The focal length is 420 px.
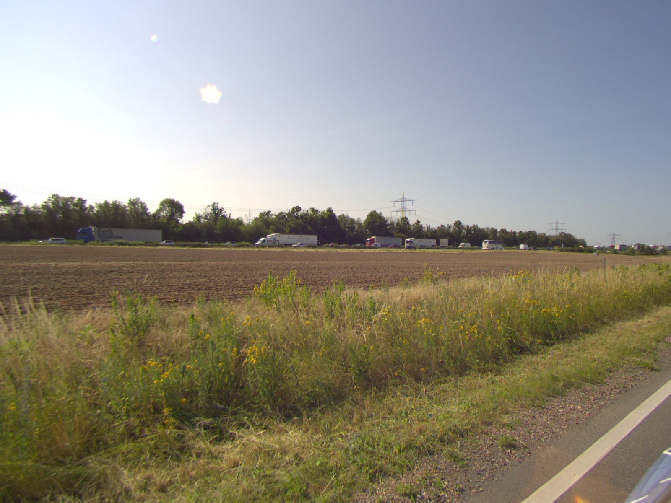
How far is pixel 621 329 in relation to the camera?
300 inches

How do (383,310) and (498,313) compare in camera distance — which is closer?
(383,310)

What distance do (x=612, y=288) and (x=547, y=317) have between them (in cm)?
436

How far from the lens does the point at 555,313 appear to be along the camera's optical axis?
783cm

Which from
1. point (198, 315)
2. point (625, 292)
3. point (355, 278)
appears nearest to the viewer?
point (198, 315)

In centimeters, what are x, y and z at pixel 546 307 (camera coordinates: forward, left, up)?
(808, -412, -105)

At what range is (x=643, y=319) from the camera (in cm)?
916

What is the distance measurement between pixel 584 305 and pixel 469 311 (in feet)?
11.6

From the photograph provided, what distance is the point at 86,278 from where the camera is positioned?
494 inches

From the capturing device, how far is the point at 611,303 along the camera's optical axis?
396 inches

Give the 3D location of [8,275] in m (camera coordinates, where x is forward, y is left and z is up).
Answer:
(12.97, 10.03, -0.71)

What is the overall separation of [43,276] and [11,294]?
3724mm

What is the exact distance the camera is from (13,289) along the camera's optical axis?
32.2 ft

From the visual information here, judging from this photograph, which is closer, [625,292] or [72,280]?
[625,292]

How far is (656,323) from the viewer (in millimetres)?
8189

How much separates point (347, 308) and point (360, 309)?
25 cm

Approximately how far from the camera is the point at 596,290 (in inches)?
381

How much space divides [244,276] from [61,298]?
655 cm

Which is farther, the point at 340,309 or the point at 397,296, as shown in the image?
the point at 397,296

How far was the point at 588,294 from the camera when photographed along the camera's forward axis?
400 inches

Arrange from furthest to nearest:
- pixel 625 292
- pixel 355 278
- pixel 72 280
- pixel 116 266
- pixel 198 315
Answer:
1. pixel 116 266
2. pixel 355 278
3. pixel 72 280
4. pixel 625 292
5. pixel 198 315

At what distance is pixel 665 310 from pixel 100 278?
52.4 feet

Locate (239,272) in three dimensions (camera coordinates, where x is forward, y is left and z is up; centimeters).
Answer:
(1618, 372, -77)
